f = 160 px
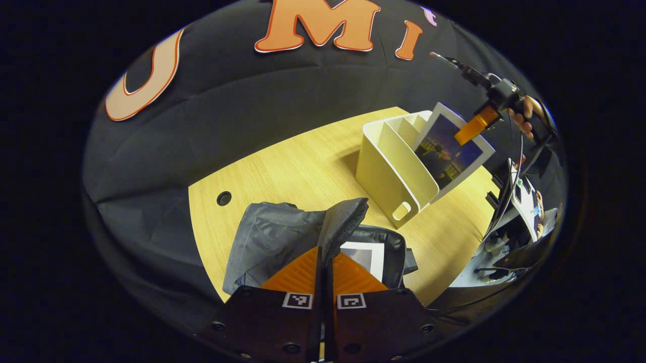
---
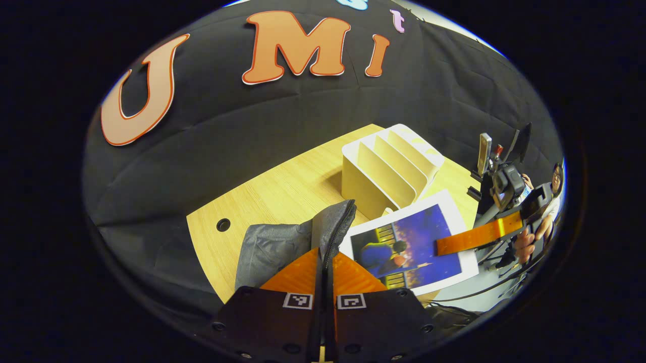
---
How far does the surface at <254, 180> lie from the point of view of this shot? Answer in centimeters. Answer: 60.2 cm
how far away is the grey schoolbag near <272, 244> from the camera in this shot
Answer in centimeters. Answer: 38.5 cm
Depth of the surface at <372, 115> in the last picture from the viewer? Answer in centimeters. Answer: 82.3 cm
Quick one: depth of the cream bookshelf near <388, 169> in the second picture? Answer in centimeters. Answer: 41.1 cm
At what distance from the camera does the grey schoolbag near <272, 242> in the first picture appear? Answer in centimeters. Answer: 34.4 cm
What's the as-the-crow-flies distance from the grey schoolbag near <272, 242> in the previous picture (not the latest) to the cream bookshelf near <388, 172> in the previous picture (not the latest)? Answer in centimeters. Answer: 31.6 cm
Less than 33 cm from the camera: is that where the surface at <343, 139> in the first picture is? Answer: No
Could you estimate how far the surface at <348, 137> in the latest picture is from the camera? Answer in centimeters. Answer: 79.5 cm
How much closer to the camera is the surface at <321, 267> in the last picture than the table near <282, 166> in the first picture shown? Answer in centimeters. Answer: 41.3 cm
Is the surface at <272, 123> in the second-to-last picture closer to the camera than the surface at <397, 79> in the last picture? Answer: Yes
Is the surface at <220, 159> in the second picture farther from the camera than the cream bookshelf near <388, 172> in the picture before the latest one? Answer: Yes
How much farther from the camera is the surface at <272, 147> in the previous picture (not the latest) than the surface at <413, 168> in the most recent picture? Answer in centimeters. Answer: 14.0 cm
